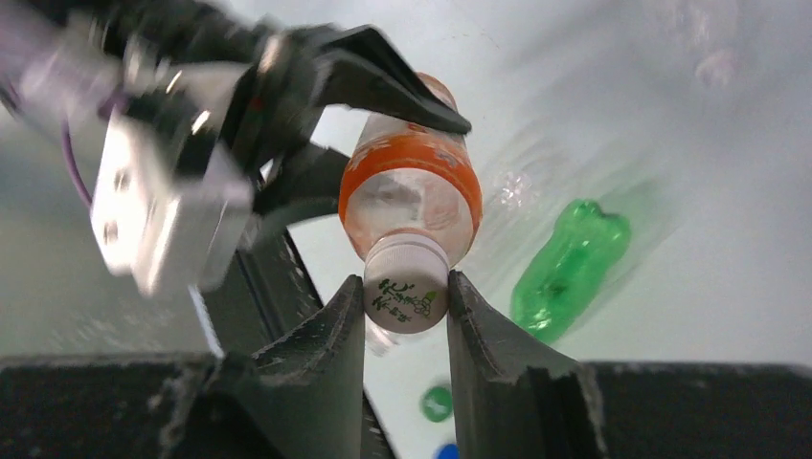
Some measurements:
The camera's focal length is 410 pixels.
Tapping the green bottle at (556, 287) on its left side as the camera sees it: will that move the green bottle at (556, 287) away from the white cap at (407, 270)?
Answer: Yes
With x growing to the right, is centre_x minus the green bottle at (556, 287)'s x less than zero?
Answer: Yes
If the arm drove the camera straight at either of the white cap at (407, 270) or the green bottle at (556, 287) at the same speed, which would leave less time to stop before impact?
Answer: The white cap
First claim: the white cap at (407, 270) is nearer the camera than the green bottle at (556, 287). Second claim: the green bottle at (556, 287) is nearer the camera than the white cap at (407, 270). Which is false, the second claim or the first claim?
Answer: The second claim
